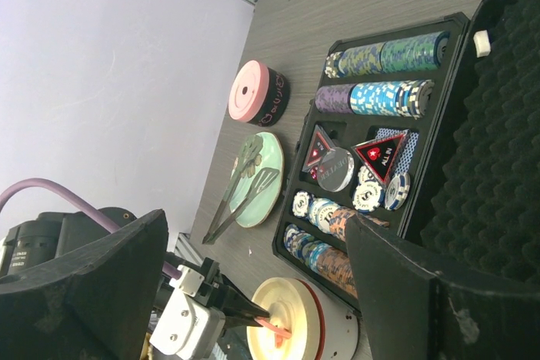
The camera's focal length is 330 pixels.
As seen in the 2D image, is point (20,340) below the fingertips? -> yes
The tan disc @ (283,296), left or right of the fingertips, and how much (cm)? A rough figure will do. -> 3 cm to the right
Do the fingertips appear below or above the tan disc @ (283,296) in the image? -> above
